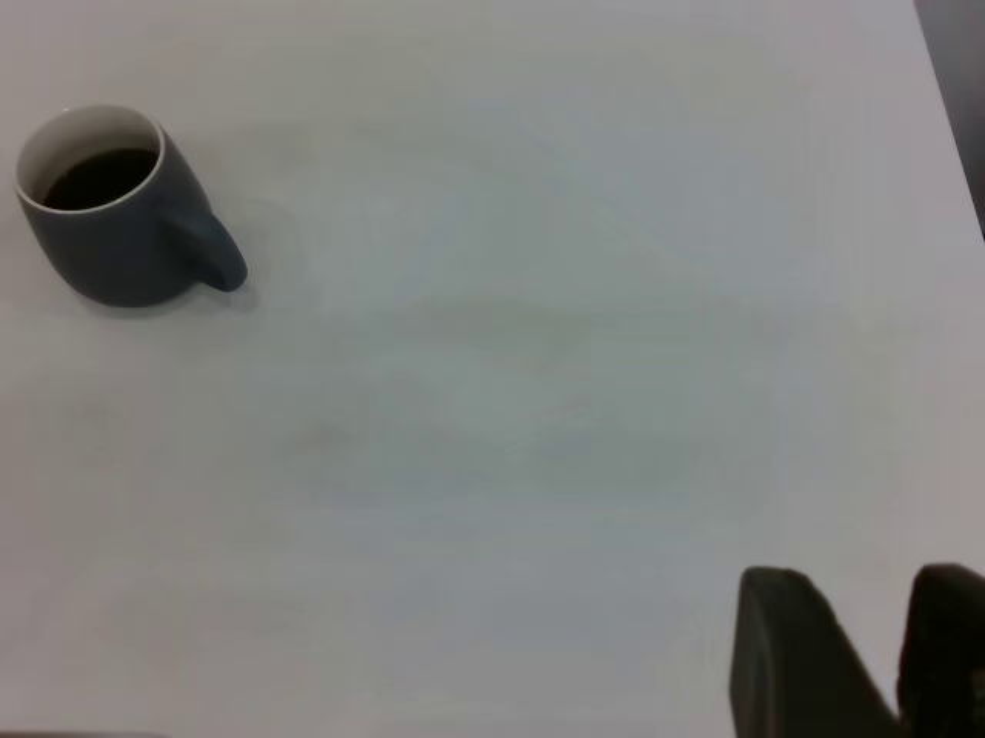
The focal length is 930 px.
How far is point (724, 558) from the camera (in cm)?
49.8
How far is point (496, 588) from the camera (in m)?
0.487
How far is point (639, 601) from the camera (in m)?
0.485
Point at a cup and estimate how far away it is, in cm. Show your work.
Pixel: (134, 249)
Edge pixels: (49, 260), (193, 174)
Size in the image = √((193 − 49)² + (260 − 174)²) = 168 px
True size ≈ 9.6 cm
Distance from the camera = focal length × true size ÷ size in the image = 930 × 9.6 ÷ 168 = 53.1 cm
